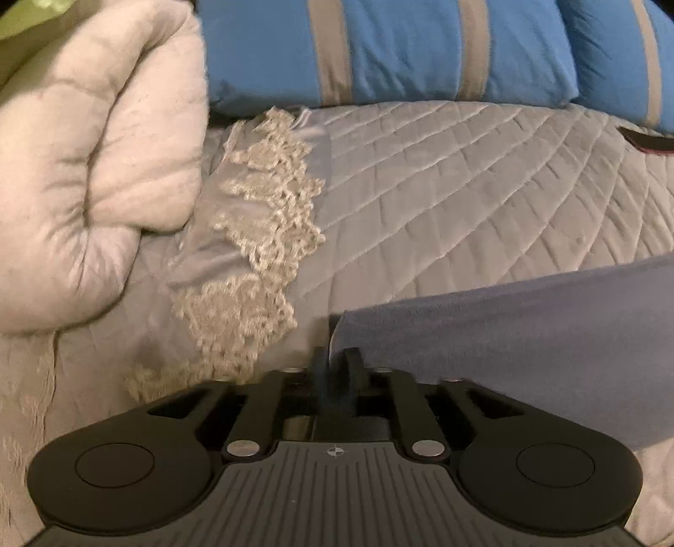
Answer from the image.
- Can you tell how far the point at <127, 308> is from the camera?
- 25.4 cm
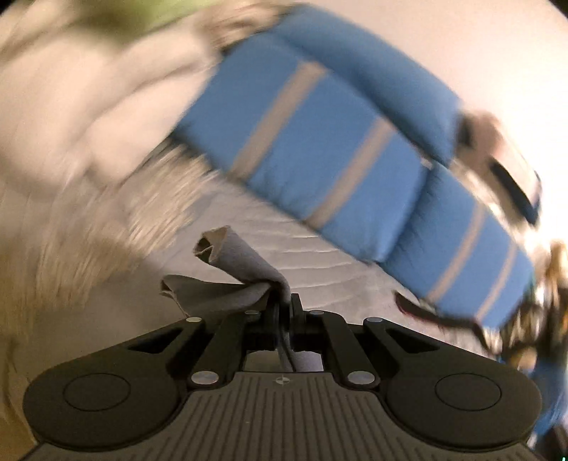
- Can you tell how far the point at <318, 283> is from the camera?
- 47.9 cm
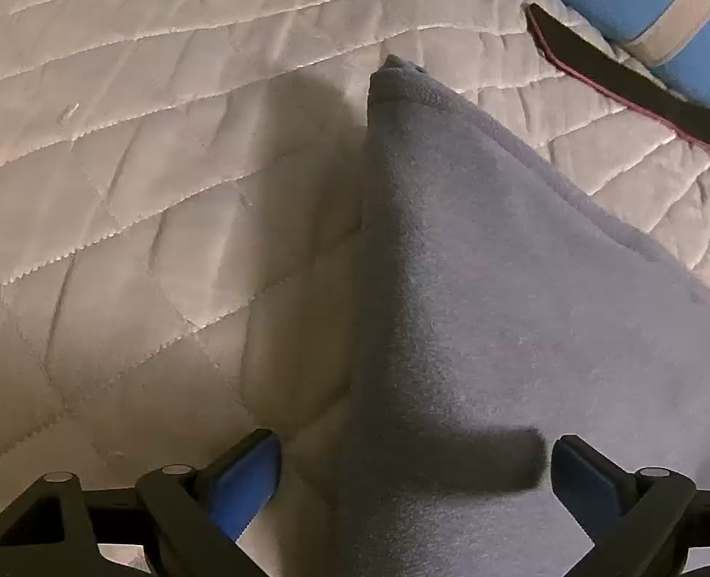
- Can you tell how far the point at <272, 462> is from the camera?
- 13.8 cm
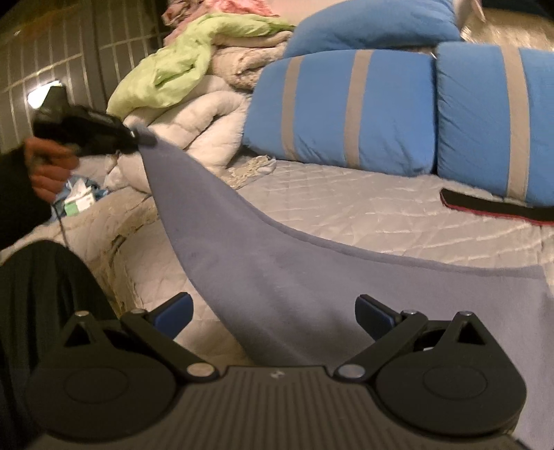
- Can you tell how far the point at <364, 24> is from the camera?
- 50.8 cm
